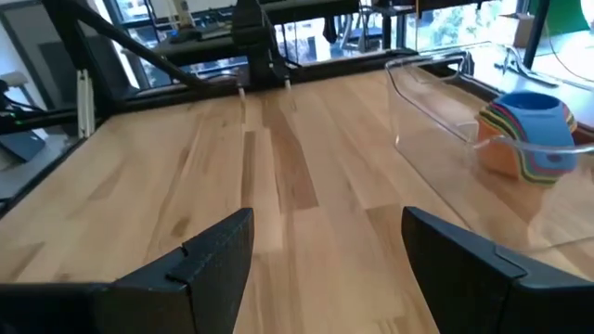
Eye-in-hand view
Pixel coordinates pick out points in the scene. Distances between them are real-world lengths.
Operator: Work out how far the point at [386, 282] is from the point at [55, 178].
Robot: Approx. 51.0 cm.
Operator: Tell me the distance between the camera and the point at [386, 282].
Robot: Approx. 24.2 cm.
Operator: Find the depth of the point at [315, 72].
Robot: Approx. 71.9 cm.
